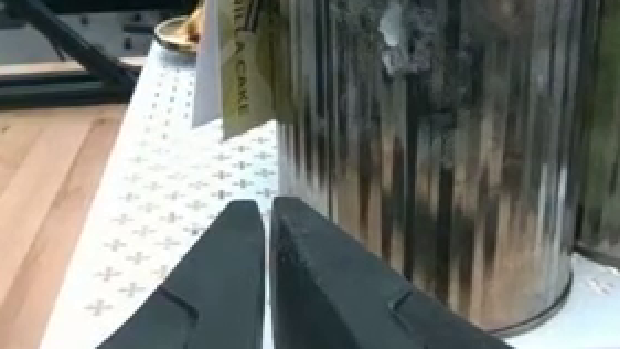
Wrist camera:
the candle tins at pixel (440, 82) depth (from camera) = 150 millimeters.
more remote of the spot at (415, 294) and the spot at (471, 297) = The spot at (471, 297).
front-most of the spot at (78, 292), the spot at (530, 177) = The spot at (530, 177).
